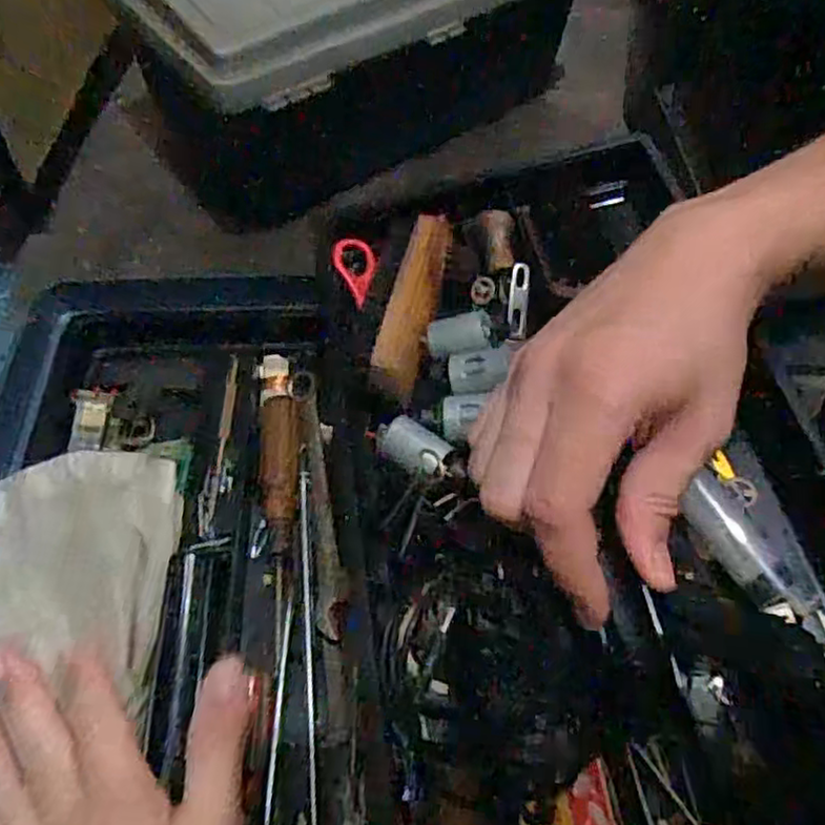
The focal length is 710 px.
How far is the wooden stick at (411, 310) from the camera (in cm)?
37.3
